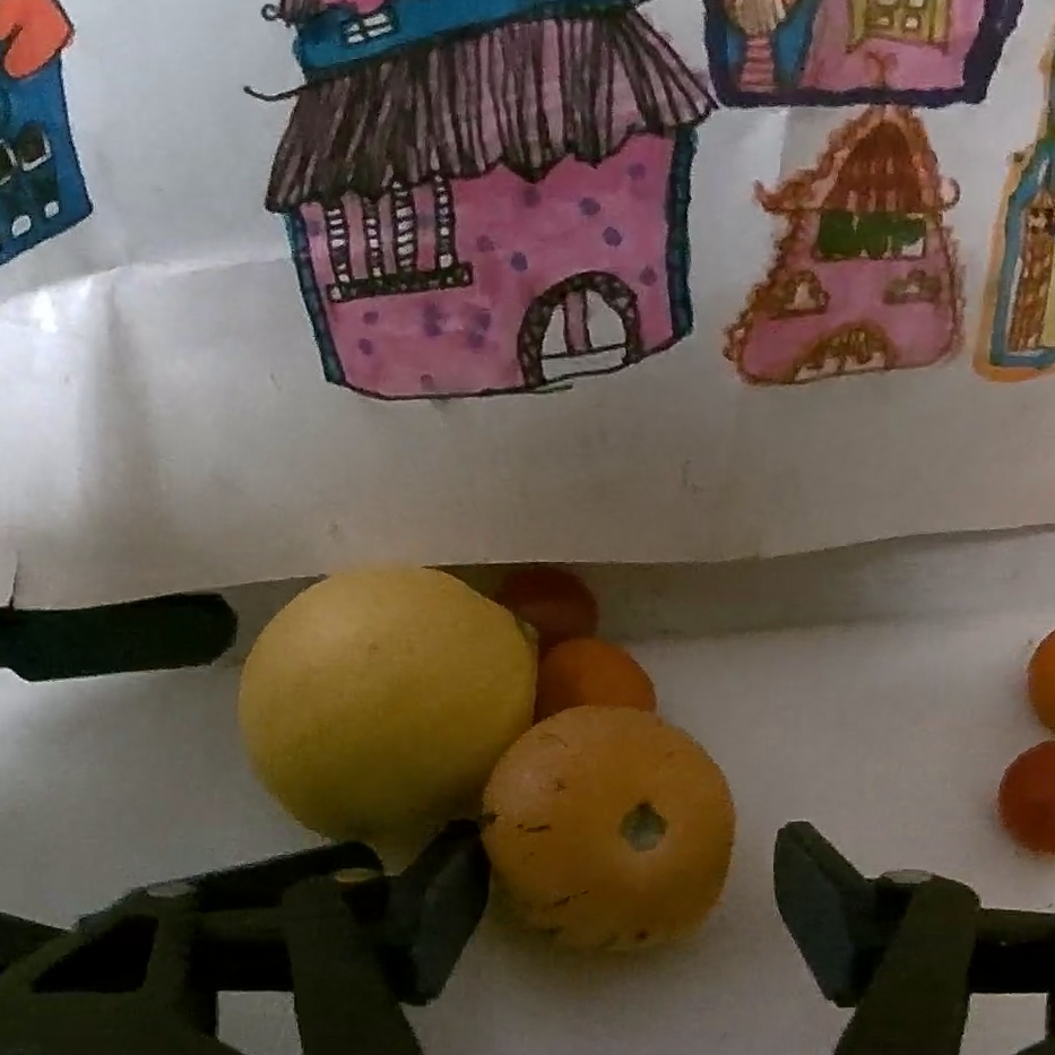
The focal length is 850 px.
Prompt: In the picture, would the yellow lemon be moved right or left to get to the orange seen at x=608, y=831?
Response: Right.

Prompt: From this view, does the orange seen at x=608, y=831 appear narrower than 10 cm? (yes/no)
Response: Yes.

